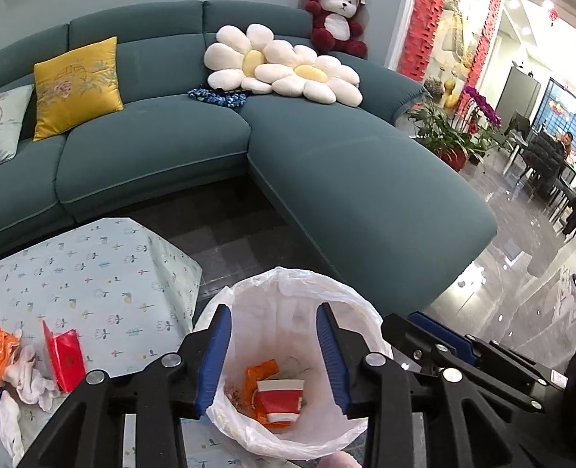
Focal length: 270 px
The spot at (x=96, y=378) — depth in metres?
about 0.059 m
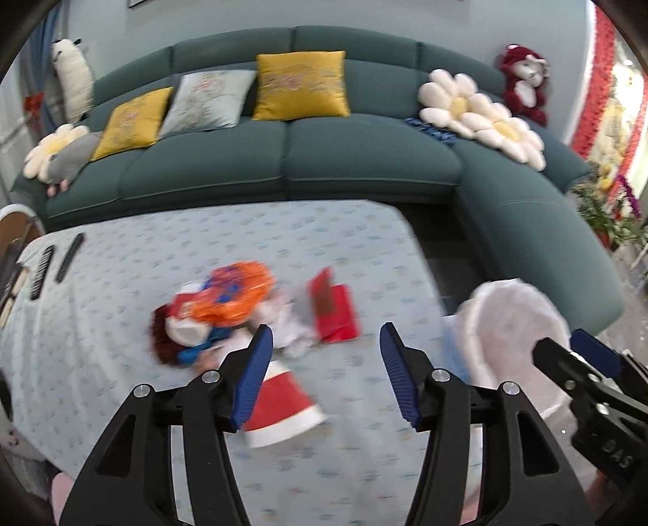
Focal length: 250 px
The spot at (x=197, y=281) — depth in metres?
about 0.366 m
